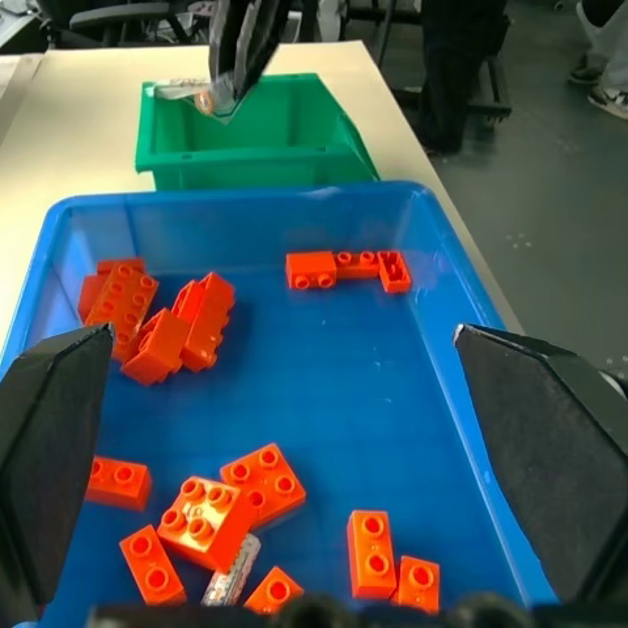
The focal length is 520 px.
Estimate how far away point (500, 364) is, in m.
0.084
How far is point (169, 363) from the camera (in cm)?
26.6
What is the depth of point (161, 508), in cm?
23.4
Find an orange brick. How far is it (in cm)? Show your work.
Position in the image: (270, 484)
Endpoints: (246, 457), (282, 514)
Apparent span = sqrt((282 - 246)^2 + (514 - 457)^2) = 67 px
True span ≈ 3.0 cm
Depth = focal length * true span / apparent span = 520 * 3.0 / 67 = 23.3 cm
